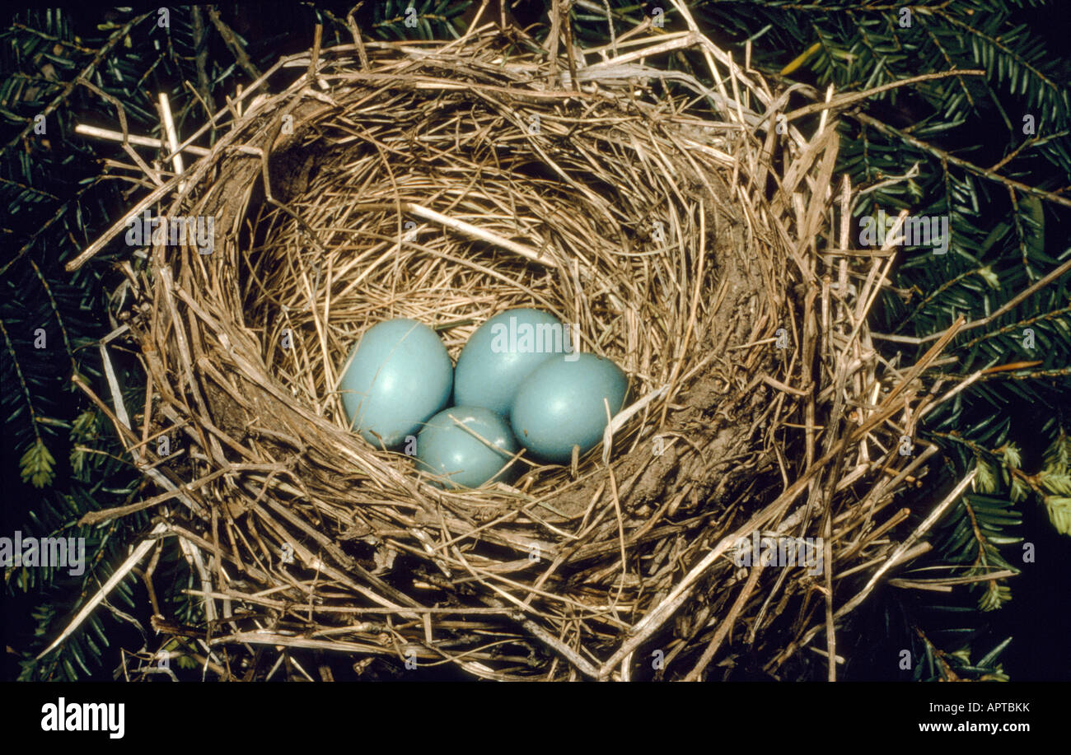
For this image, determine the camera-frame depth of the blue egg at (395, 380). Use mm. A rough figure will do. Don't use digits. two hundred two millimetres
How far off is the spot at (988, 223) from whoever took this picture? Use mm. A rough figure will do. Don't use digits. one hundred seventy-three millimetres
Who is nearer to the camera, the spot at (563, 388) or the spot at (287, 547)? the spot at (287, 547)
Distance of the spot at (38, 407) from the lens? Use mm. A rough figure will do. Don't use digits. one hundred seventy-nine millimetres
